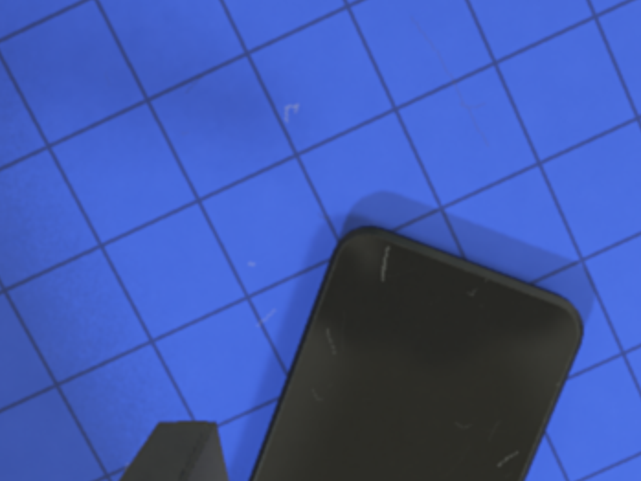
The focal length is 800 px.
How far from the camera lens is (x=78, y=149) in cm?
22.0

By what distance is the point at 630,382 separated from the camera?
0.672 ft

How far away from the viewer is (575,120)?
199 mm

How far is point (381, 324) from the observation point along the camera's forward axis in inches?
8.06

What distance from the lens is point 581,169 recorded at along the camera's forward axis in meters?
0.200

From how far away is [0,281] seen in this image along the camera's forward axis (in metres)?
0.227

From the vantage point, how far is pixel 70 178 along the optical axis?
0.221 meters
